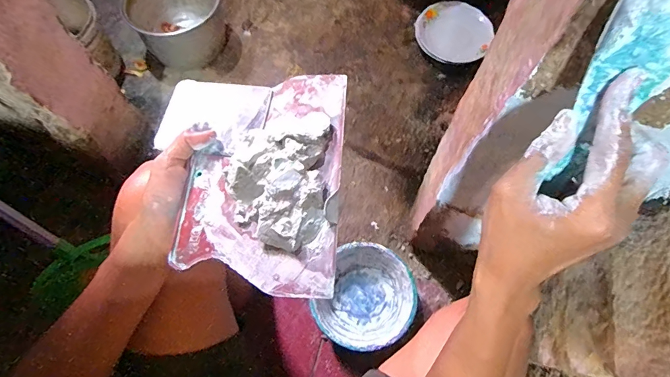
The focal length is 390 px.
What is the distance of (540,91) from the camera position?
0.292 meters

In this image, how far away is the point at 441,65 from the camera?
3.606 feet

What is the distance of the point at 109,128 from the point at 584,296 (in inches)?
35.28

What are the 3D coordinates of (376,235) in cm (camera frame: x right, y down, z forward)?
(9.3, 10.5, 87.0)

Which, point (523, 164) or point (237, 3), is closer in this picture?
point (523, 164)

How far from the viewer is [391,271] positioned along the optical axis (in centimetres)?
80.5

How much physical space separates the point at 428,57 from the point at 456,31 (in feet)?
0.331

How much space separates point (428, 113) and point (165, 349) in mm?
850

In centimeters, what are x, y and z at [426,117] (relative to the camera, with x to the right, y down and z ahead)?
(24.4, -19.0, 104.3)

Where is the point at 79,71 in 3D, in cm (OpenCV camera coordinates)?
(-47.2, -21.6, 72.1)

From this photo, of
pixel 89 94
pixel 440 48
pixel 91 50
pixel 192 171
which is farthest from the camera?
pixel 440 48

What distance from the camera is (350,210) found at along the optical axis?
2.950 feet

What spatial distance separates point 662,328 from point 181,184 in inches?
17.62

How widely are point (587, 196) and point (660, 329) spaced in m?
0.232

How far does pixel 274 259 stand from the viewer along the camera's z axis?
322 millimetres

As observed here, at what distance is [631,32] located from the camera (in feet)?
0.668

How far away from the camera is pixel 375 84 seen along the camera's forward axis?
109.8cm

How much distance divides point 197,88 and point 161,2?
87.2 centimetres

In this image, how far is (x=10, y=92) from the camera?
0.617 m

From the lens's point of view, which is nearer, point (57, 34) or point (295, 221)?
point (295, 221)

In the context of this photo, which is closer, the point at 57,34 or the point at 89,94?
the point at 57,34

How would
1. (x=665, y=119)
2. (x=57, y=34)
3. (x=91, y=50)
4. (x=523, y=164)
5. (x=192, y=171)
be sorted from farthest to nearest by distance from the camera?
(x=91, y=50) > (x=57, y=34) > (x=192, y=171) > (x=665, y=119) > (x=523, y=164)

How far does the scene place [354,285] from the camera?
0.830m
